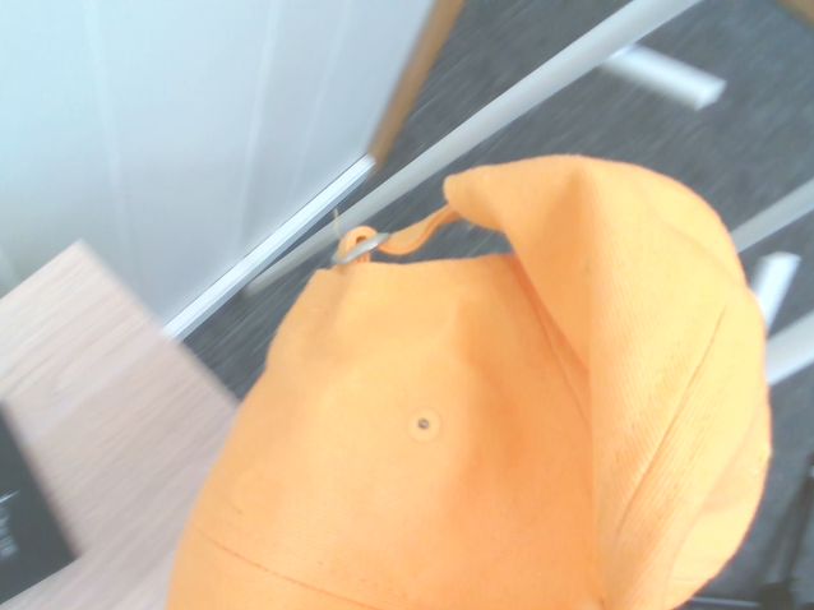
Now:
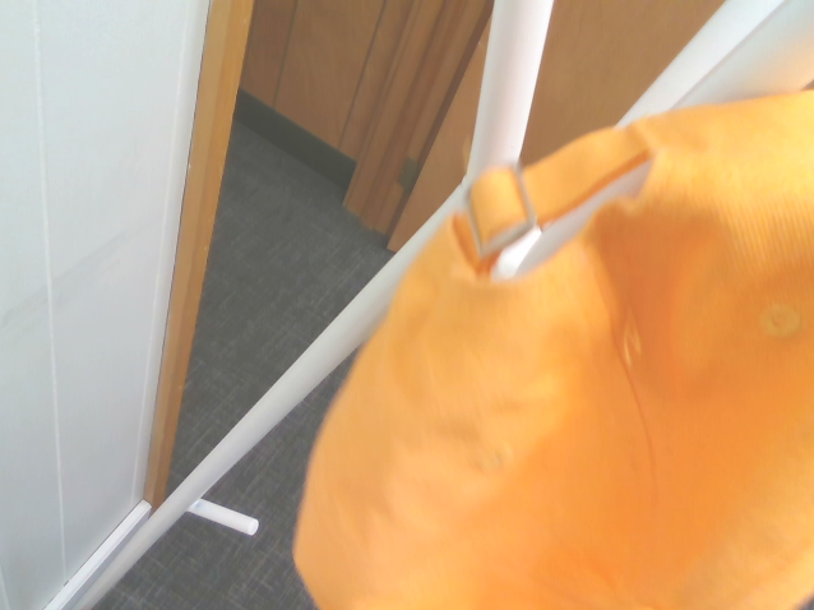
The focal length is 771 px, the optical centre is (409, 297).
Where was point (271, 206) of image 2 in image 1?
out of view
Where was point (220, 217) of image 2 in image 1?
out of view
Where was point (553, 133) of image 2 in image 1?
out of view
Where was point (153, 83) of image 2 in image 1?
out of view
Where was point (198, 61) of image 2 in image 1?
out of view
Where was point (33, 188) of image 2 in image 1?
out of view
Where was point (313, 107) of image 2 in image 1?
out of view
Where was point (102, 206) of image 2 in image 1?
out of view
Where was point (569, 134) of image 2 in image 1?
out of view
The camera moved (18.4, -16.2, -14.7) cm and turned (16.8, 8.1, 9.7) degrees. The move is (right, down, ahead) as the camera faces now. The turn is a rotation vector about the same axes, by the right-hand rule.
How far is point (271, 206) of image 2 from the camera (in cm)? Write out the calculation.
In image 1: out of view, so can't triangulate
Depth ≈ 200.9 cm
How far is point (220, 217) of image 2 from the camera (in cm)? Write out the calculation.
In image 1: out of view, so can't triangulate
Depth ≈ 192.6 cm
